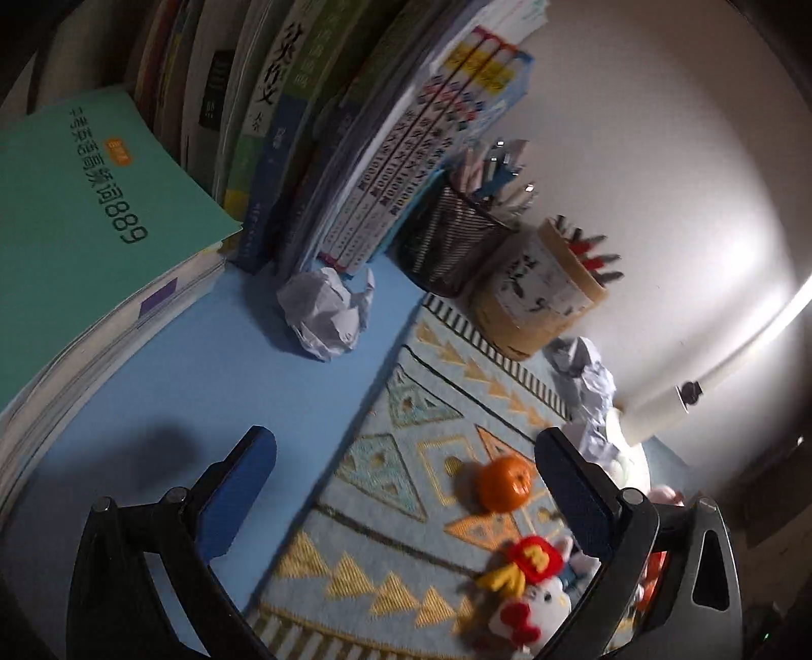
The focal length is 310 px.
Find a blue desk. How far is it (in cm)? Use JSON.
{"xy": [203, 366], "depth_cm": 14.4}
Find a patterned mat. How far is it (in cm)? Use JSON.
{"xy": [406, 406], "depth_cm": 20.3}
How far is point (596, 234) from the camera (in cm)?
28.3
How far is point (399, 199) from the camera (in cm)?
18.9
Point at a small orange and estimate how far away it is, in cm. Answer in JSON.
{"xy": [504, 483], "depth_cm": 17.1}
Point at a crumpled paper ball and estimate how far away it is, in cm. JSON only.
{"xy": [328, 315], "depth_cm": 16.9}
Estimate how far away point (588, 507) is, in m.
0.07
